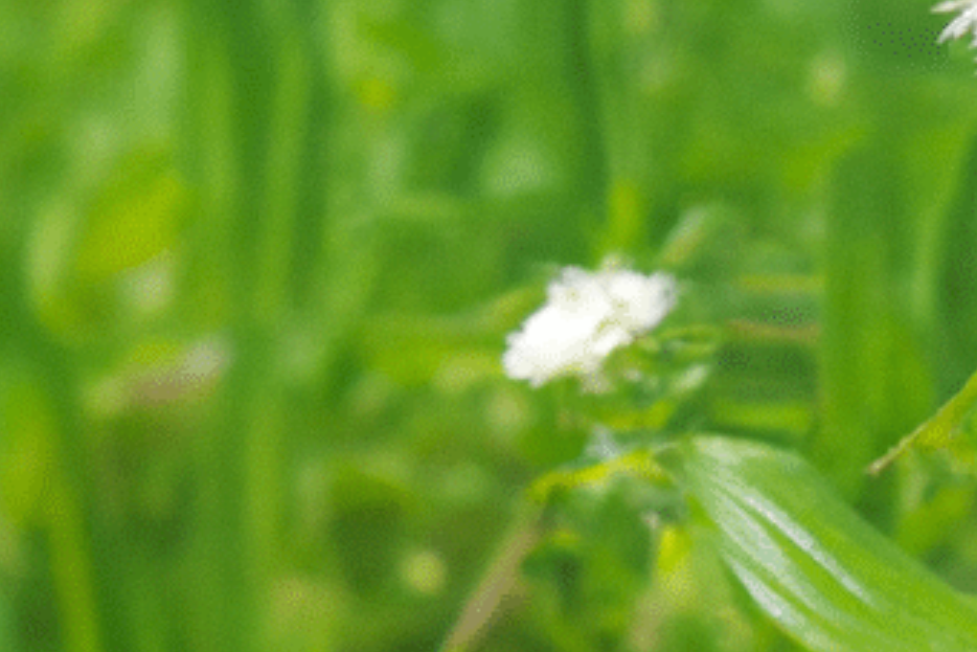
The camera depth at the small white floret located at (587, 323) is 22 cm.
Seen from the camera, the lance-shaped green leaf located at (897, 610) lies at a depth of 19 cm.
Of point (76, 555) and point (659, 415), the one sitting further away is point (76, 555).
